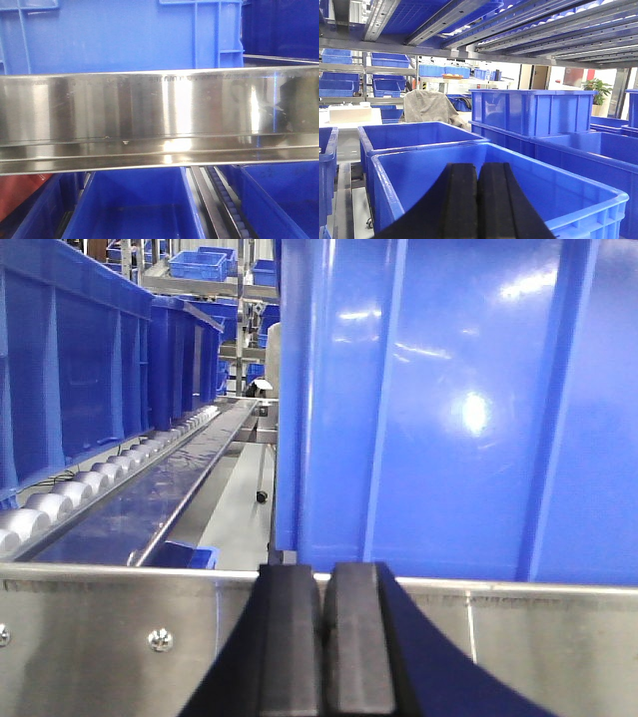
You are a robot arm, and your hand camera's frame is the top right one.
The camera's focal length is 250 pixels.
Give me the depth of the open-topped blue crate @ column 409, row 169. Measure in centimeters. 60.8 cm.
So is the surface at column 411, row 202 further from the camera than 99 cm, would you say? No.
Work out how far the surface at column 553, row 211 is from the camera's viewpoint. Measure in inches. 18.7 in.
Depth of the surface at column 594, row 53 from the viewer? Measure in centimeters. 107.7 cm.
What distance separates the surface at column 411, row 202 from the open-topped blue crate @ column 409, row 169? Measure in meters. 0.084 m.
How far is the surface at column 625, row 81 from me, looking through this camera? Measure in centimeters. 131.9 cm.
